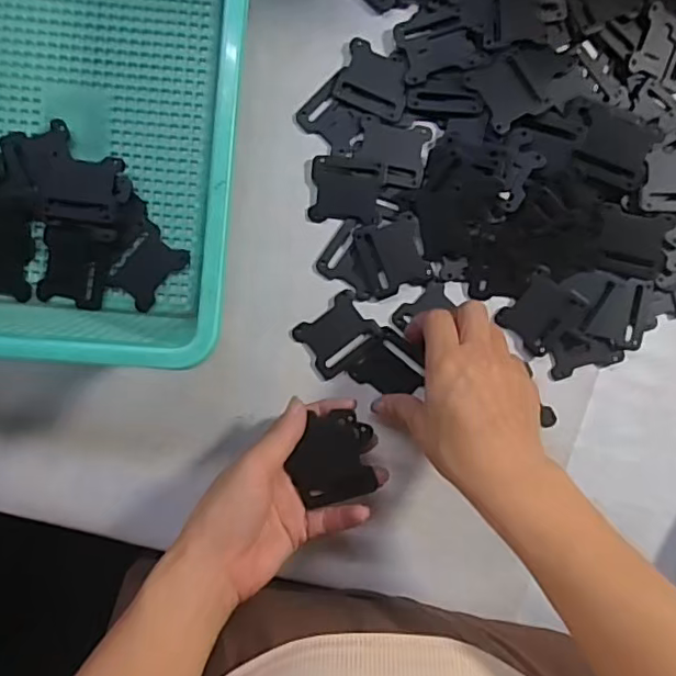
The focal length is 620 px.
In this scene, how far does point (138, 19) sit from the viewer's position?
41.5 centimetres

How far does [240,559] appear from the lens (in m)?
0.348

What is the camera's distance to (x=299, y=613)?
36.6 centimetres

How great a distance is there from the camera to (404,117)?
0.422 metres

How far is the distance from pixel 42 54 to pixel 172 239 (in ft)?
0.495

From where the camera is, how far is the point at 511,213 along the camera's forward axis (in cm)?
41.6

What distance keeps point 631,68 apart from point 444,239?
6.84 inches

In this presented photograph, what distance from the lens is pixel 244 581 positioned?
13.82 inches

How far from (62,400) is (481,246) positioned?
0.307 meters

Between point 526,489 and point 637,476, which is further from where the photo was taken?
point 637,476

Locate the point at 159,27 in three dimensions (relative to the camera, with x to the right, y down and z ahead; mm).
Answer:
(-120, -209, 416)

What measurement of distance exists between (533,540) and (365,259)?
209mm

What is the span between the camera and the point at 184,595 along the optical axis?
32.1cm

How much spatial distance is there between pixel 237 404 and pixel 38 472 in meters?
0.145

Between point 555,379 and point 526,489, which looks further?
point 555,379

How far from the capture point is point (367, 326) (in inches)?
16.73

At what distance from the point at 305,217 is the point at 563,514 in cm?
24.7

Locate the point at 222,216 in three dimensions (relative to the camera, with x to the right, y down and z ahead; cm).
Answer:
(-6.1, -6.4, 32.5)

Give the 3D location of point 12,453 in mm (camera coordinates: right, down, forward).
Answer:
(-222, 79, 421)

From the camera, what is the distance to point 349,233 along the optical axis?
1.390 ft

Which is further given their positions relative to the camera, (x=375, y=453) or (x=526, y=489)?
(x=375, y=453)
